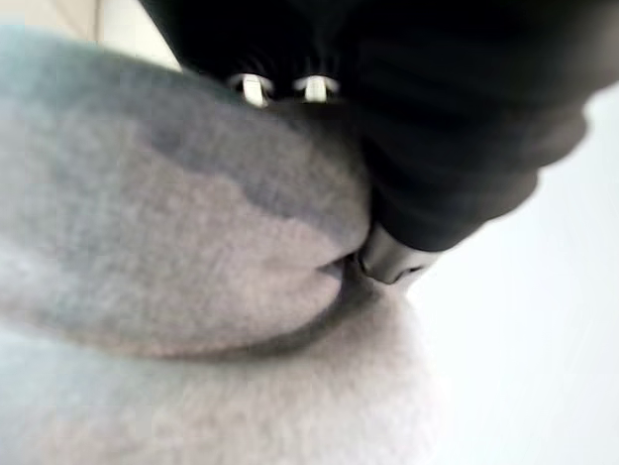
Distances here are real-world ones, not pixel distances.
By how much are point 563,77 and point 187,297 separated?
85mm

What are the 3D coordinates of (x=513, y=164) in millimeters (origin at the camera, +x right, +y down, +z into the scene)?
(40, -13, 59)

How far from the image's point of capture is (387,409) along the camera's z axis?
0.279 feet

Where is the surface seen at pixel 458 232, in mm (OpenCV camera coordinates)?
(36, 0, 73)

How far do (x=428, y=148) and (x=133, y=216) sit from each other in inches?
2.64

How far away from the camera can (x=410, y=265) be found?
3.18 inches

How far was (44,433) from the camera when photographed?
63 mm

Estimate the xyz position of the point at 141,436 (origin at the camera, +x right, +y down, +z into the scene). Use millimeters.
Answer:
(-38, 46, 69)

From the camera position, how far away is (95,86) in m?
0.066

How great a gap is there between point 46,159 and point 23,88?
0.046 feet

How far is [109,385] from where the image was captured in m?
0.073

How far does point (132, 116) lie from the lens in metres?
0.068

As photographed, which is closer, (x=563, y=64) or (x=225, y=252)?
(x=563, y=64)

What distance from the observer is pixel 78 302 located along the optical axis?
0.244 ft

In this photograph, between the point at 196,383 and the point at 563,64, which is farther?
the point at 196,383

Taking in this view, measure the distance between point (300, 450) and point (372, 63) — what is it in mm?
94

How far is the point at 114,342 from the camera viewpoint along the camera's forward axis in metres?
0.078

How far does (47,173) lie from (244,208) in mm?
42

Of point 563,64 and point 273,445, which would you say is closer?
point 563,64

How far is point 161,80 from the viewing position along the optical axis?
6.8 cm
